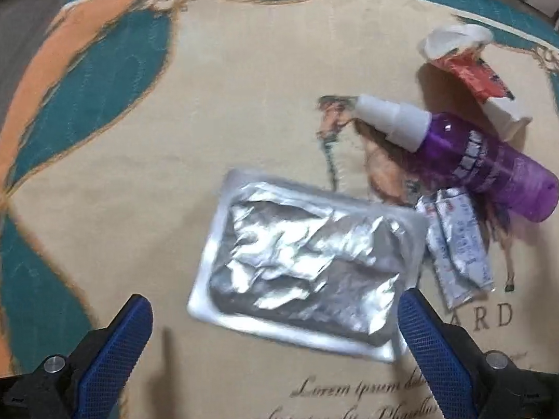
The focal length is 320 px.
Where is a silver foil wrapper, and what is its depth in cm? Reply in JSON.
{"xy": [300, 264], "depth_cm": 13.2}
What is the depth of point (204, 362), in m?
0.124
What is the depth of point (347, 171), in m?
0.153
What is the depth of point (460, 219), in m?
0.140
